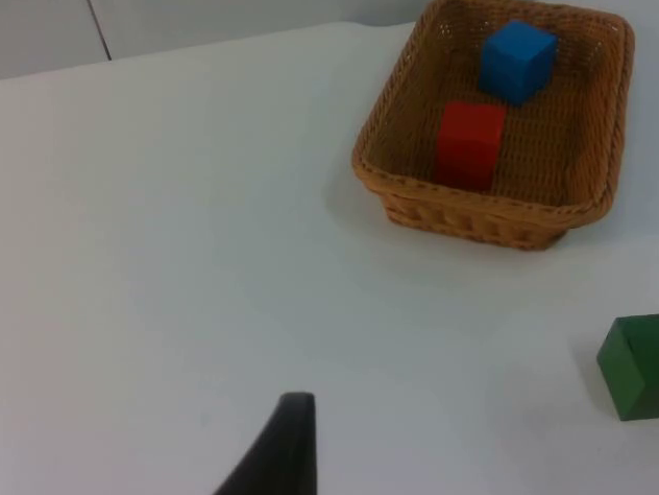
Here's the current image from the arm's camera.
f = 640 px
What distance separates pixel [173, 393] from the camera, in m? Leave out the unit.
0.447

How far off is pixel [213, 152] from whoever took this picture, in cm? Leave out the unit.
61.3

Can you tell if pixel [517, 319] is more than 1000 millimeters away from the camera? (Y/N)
N.

